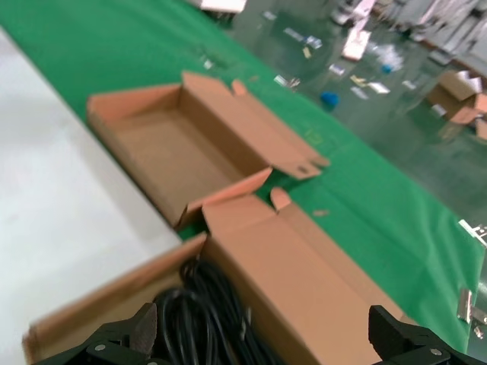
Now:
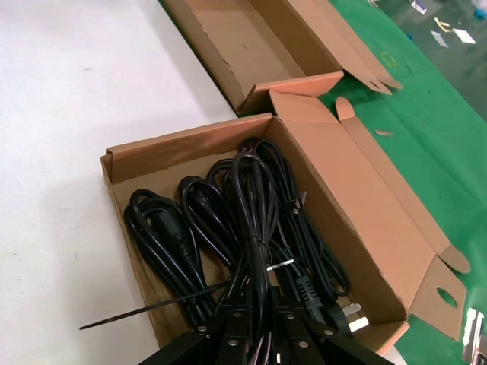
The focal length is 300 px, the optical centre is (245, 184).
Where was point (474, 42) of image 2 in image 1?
[388, 90]
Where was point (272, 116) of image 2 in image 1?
[206, 236]
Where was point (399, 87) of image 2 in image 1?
[327, 164]
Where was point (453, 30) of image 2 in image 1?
[369, 84]
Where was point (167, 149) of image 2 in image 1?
[99, 302]
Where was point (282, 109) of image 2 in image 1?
[217, 222]
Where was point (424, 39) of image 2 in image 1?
[347, 95]
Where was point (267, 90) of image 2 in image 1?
[200, 207]
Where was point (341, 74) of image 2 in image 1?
[270, 169]
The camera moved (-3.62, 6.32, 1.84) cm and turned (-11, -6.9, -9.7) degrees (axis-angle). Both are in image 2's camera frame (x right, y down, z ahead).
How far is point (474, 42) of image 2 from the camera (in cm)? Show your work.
Same point in image 1: (388, 90)
Lens distortion: small
Without the rotation = (388, 90) rotated by (11, 6.9, 9.7) degrees = (471, 46)
Disparity in y = 46 - 42 = 4 px, too small to triangulate
Estimated depth ~ 306.7 cm
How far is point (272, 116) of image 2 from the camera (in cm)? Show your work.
Same point in image 1: (206, 236)
Lens distortion: small
Without the rotation = (206, 236) rotated by (11, 6.9, 9.7) degrees = (239, 174)
Disparity in y = 174 - 116 = 58 px
Pixels from centre = 174 - 184 = -10 px
Depth = (focal length * move down - pixels from centre * move ahead) / disparity = (300 * 6.32 - (-10) * 1.84) / 58 = (1896 - (-18.4)) / 58 = 1914.4 / 58 = 33.0 cm
